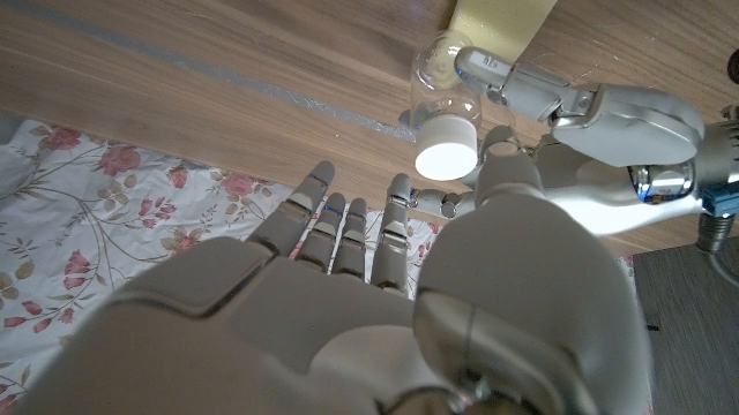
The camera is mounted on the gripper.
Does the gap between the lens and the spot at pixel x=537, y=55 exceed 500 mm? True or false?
False
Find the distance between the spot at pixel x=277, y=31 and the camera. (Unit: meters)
Approx. 0.260 m
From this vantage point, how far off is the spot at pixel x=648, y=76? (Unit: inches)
Approx. 10.1 in
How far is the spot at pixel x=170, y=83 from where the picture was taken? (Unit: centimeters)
Approx. 33.7 cm
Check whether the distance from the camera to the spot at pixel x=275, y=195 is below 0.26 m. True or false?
False
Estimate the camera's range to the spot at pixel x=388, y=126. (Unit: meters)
Approx. 0.364 m
